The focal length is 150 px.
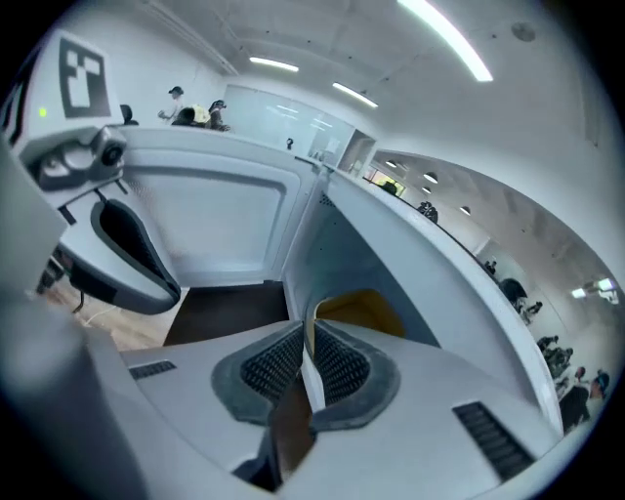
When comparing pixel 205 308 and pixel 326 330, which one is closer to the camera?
pixel 326 330

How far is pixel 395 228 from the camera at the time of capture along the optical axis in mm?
93

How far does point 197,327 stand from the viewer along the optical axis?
0.615ft

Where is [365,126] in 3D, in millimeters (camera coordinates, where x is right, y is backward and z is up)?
(1742, -3715, 3850)

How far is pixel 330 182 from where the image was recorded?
6.81 inches

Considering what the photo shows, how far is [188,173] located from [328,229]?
0.21 meters

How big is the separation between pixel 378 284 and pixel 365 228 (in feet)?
0.95

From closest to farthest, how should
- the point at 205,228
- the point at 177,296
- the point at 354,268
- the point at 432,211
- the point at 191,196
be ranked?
the point at 177,296
the point at 191,196
the point at 205,228
the point at 354,268
the point at 432,211

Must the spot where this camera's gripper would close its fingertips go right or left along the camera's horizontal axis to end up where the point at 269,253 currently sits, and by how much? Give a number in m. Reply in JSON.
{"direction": "left", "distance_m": 0.065}

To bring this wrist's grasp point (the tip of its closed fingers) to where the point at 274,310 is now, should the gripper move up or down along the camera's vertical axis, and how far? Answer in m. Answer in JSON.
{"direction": "down", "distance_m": 0.067}

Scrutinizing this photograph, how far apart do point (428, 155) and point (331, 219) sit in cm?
374.9

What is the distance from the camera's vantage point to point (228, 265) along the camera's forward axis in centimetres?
23.6

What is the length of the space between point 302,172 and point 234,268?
7.58 inches

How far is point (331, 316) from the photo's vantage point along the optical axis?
0.828 feet

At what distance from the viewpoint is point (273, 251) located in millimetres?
247

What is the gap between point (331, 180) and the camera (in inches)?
6.74

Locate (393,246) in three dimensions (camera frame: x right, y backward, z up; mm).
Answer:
(57, -94, 1)

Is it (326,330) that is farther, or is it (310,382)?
(310,382)

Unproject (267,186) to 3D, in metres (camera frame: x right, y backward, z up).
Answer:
(-0.055, -0.173, 0.078)

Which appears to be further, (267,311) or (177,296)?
(267,311)

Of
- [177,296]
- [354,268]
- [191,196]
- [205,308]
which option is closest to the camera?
[177,296]

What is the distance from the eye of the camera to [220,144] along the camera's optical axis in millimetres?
118

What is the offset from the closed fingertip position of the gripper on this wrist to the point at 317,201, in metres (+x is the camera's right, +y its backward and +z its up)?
(0.017, -0.095, 0.118)

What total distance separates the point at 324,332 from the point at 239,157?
182 mm

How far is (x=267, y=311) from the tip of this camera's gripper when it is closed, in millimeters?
184

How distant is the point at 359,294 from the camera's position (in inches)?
10.24

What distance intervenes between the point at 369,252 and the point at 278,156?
0.974ft
